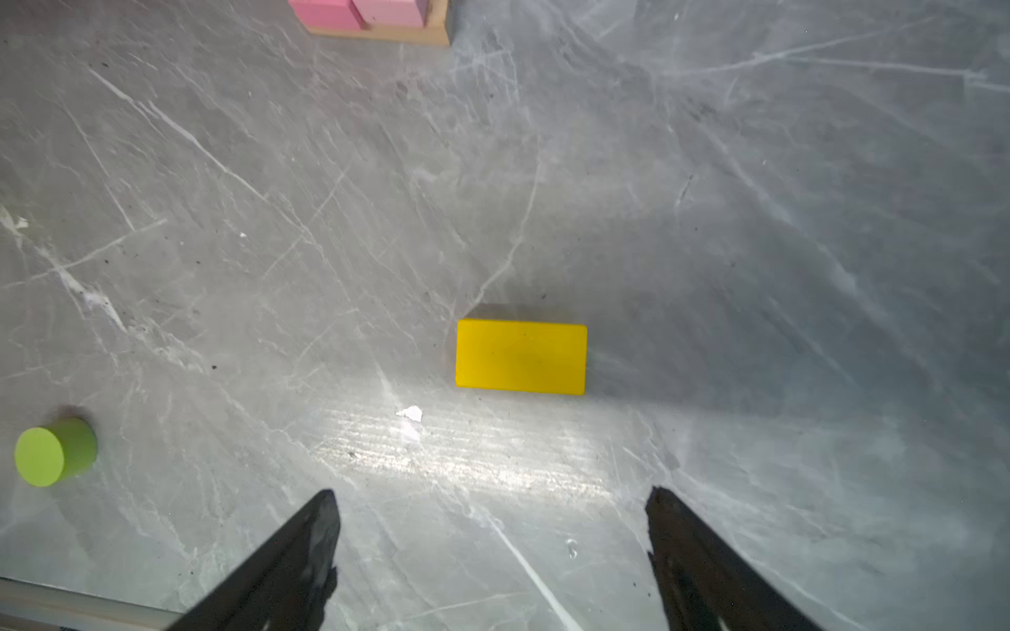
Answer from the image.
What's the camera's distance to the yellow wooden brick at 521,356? 6.5 inches, roughly.
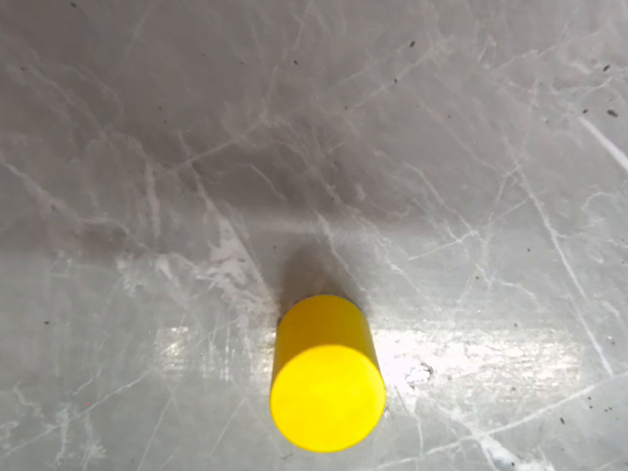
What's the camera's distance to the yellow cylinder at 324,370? 4.8 inches, roughly.
